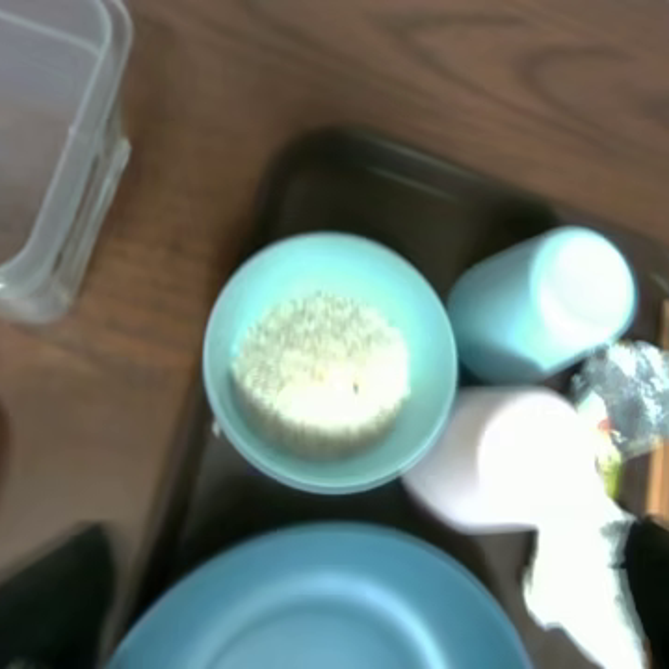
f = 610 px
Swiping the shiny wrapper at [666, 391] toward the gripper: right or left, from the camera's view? left
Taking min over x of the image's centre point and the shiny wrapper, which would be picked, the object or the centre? the centre
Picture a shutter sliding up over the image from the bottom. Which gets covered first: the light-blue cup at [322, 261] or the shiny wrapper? the shiny wrapper
